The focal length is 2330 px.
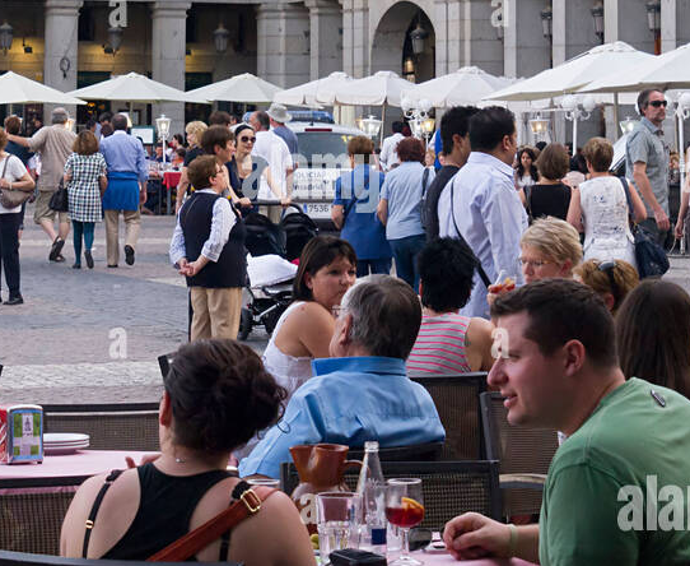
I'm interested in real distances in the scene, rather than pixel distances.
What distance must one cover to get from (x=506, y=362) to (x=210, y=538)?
2.50 ft

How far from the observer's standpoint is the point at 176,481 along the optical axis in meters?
4.78

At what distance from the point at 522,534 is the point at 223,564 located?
1.33 m

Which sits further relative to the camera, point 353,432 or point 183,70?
point 183,70

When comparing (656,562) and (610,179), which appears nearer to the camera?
(656,562)

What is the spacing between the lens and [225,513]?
15.3 feet

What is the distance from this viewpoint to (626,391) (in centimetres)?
489

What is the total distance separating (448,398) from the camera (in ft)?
25.4

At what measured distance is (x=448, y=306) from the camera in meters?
8.78

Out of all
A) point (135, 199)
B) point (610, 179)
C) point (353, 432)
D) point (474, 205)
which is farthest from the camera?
point (135, 199)

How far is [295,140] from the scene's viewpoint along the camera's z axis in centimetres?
3262

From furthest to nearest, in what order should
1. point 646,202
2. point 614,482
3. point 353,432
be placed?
point 646,202 → point 353,432 → point 614,482

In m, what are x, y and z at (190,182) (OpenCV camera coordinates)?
(-1.00, -0.65, 15.09)

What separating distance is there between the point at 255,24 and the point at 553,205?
38812 mm

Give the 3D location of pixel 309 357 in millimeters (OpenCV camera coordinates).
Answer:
(-128, 272, 8529)

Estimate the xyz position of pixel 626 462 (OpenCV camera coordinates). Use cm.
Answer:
(57, 36, 470)

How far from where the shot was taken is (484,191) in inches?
446

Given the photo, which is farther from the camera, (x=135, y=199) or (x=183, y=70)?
(x=183, y=70)

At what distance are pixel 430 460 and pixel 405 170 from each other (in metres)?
8.70

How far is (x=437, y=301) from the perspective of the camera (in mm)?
8743

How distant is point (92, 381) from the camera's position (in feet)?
49.0

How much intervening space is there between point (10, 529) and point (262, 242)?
12.2 meters

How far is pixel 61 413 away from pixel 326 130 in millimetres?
26046
